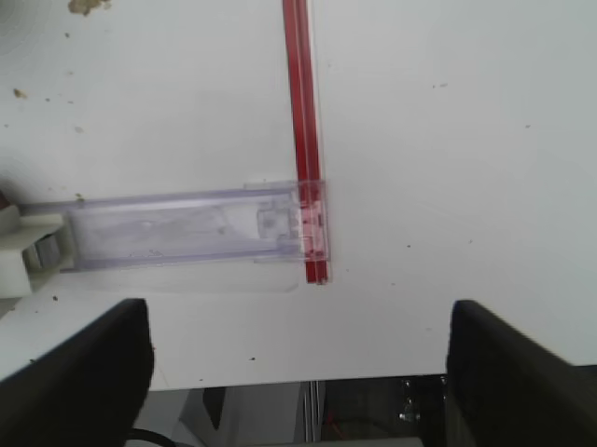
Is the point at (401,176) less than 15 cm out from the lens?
No.
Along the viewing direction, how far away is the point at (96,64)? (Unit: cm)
Roughly 19.2 cm.
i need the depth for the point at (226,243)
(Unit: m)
Roughly 0.213 m.
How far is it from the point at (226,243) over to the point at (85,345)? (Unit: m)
Roughly 0.123 m.
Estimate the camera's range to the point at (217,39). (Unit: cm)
Roughly 18.8 cm.
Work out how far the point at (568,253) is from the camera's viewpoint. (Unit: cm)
Roughly 21.5 cm.
